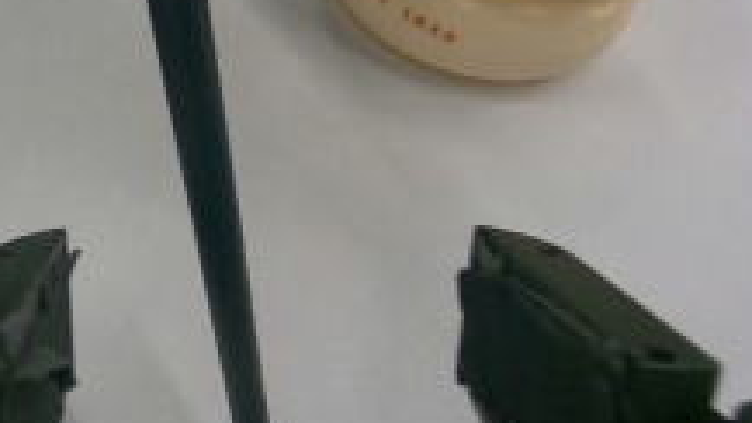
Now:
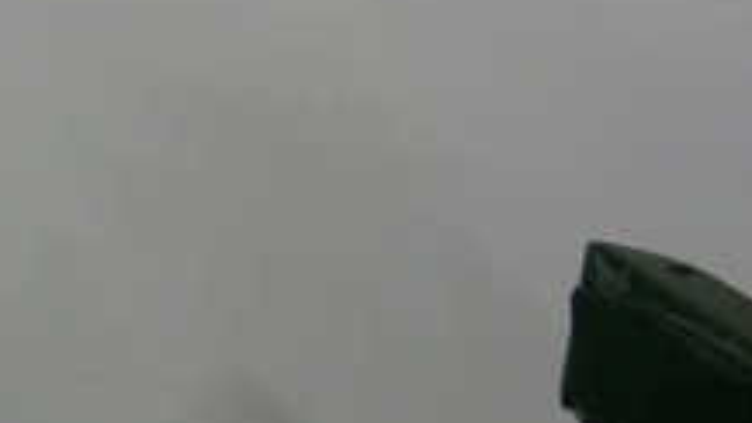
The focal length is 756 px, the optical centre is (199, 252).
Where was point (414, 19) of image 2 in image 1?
out of view
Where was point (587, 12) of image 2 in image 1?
out of view
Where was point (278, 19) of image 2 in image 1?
out of view
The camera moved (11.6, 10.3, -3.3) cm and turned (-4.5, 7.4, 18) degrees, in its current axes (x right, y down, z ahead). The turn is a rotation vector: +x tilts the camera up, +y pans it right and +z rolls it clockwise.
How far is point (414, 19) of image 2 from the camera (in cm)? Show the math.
Match in image 1: out of view, so can't triangulate
Estimated depth ≈ 20.7 cm
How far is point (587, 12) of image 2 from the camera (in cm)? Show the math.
Match in image 1: out of view, so can't triangulate
Estimated depth ≈ 21.3 cm
